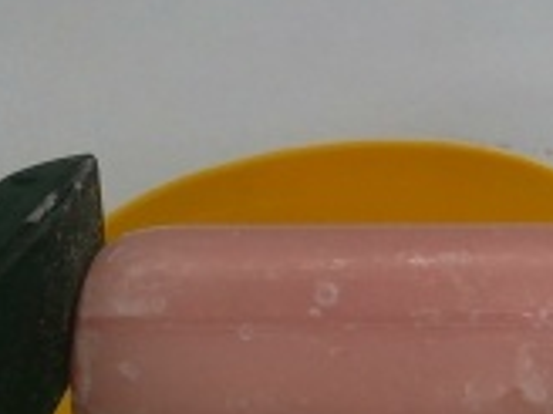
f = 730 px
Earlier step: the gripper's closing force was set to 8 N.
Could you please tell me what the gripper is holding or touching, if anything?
A smooth pink, soap-like bar.

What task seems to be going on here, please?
Apparently picking up or placing a pink bar.

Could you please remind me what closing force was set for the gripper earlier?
8 N.

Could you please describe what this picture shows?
A smooth pink object that looks like a bar of soap is seen close up beside a dark gripper finger, with a rounded orange-yellow object behind it and a pale grey surface in the background.

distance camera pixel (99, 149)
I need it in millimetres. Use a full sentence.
Looking through the camera, pixel (99, 149) is about 215 millimetres away.

